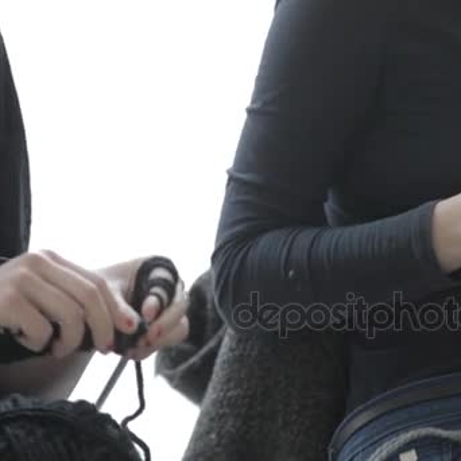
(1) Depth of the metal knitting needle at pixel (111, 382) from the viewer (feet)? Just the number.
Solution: 5.1
